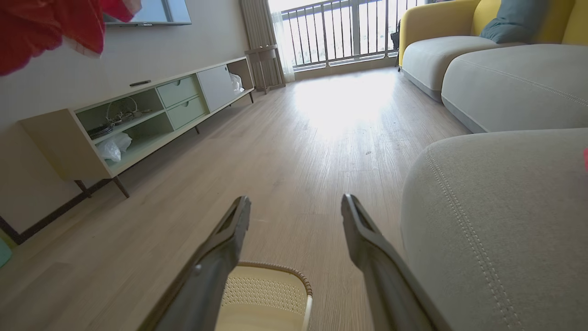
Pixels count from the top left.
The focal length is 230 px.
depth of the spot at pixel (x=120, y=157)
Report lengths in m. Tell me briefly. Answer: Roughly 1.207 meters from the viewpoint.
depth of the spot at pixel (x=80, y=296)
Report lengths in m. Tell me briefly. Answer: Roughly 0.705 meters from the viewpoint.
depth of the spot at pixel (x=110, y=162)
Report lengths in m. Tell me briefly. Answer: Roughly 1.183 meters from the viewpoint.
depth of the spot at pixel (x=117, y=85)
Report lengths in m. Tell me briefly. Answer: Roughly 1.446 meters from the viewpoint.
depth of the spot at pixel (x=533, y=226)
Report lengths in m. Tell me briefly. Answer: Roughly 0.227 meters from the viewpoint.
